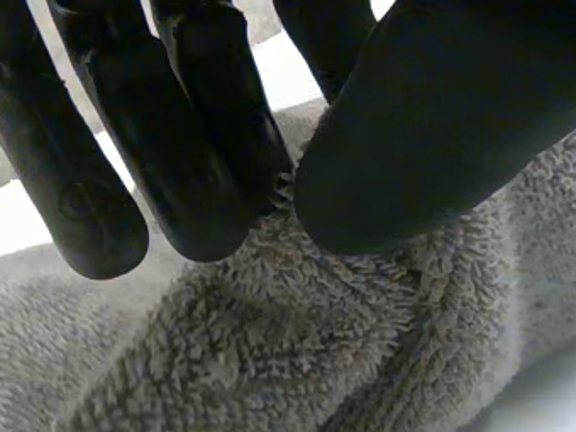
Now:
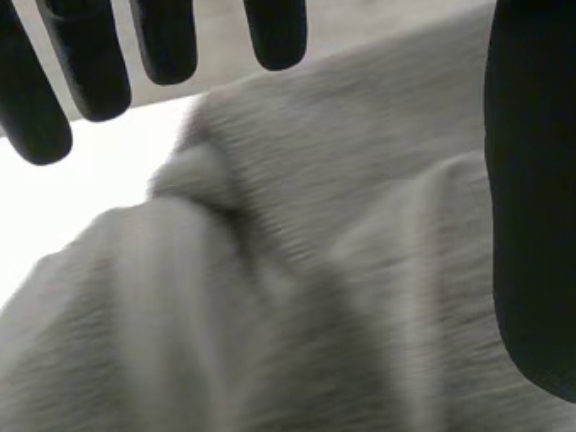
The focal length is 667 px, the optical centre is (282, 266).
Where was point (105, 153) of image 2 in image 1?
out of view
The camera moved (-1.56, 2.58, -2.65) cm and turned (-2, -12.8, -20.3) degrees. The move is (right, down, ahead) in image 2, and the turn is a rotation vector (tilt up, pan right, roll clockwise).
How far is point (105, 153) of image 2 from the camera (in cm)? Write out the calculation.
In image 1: out of view, so can't triangulate
Estimated depth ~ 55.3 cm
